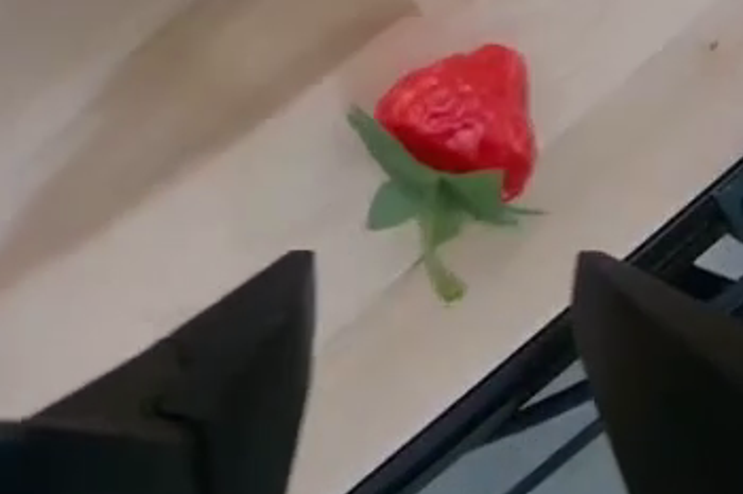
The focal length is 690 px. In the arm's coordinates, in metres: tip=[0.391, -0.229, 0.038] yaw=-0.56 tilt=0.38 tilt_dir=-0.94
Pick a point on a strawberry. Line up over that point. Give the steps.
Strawberry: at (448, 140)
Where the gripper would land: (378, 176)
Error right in the picture ≈ 0.011 m
Error up in the picture ≈ 0.011 m
Picture right, in the arm's axes = (cos(yaw), sin(yaw)) = (cos(-0.56), sin(-0.56)) = (0.847, -0.531)
Picture up, in the arm's axes = (-sin(yaw), cos(yaw)) = (0.531, 0.847)
Move = error right · picture right + error up · picture up = 0.011 · (0.847, -0.531) + 0.011 · (0.531, 0.847) = (0.015, 0.003) m
New position = tip + move = (0.391, -0.229) + (0.015, 0.003) = (0.406, -0.226) m
Distance to move = √(0.015² + 0.003²) = 0.015 m
Lined up to begin with (within 0.02 m)? 0.015 < 0.02, so yes
